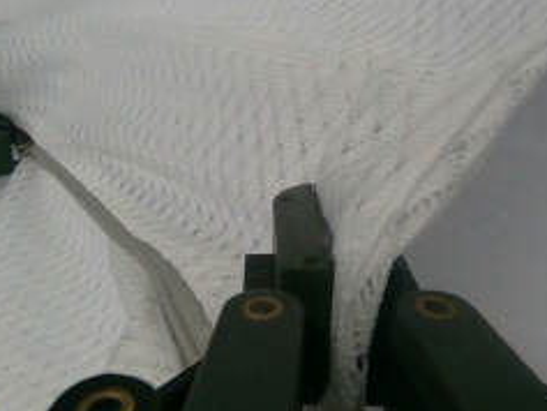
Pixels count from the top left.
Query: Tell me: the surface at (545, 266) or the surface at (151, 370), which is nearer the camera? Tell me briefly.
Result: The closer one is the surface at (545, 266).
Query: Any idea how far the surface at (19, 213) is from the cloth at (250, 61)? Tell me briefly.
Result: It's about 135 mm.
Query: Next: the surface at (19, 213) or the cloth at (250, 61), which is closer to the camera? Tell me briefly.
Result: The cloth at (250, 61) is in front.
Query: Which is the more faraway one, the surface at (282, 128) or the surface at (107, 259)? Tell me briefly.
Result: Probably the surface at (107, 259).
